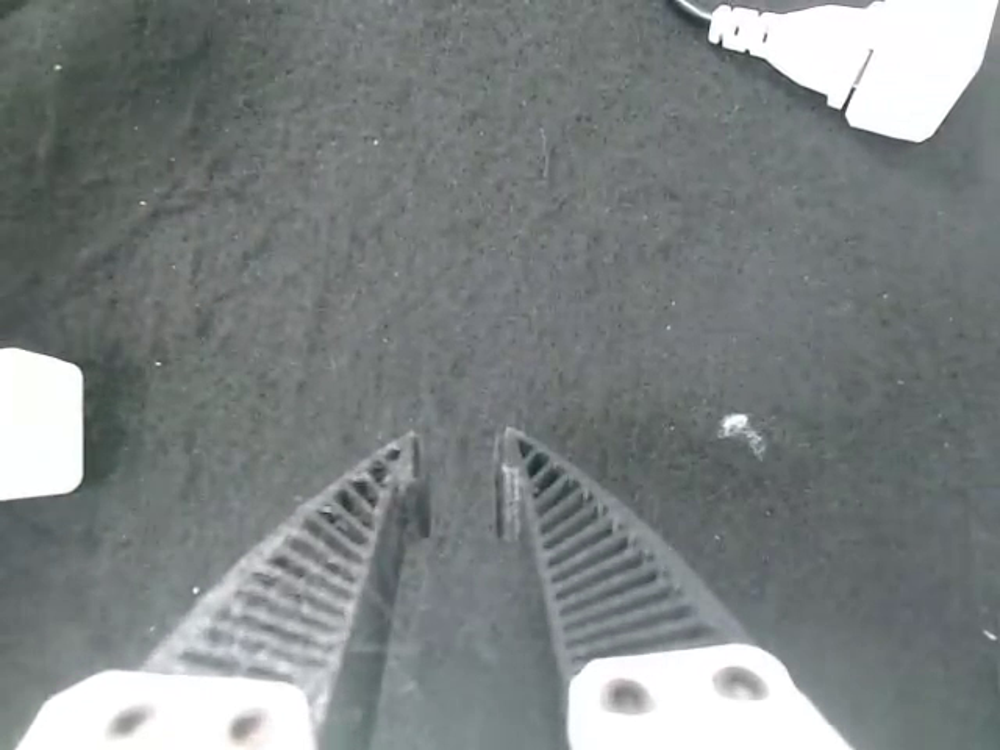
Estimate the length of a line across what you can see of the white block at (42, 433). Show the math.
Actual size ~ 3.0 cm
Opposite edges: (42, 353), (42, 496)
Size in pixels = 496 - 353 = 143 px
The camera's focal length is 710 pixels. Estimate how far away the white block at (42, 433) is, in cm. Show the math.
Distance = focal length * actual size / size in pixels = 710 * 3.0 / 143 = 14.9 cm
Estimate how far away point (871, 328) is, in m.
0.169
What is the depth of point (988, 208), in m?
0.175
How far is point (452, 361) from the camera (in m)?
0.167
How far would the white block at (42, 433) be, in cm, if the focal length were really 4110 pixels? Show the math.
Distance = focal length * actual size / size in pixels = 4110 * 3.0 / 143 = 86.2 cm
